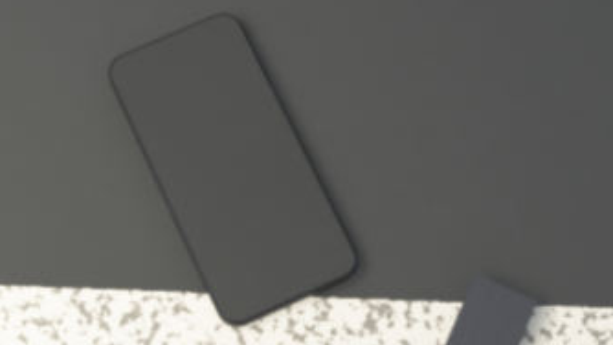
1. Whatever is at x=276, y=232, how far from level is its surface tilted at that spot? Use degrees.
0
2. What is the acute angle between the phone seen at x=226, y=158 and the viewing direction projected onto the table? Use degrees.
30
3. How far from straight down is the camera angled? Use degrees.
18
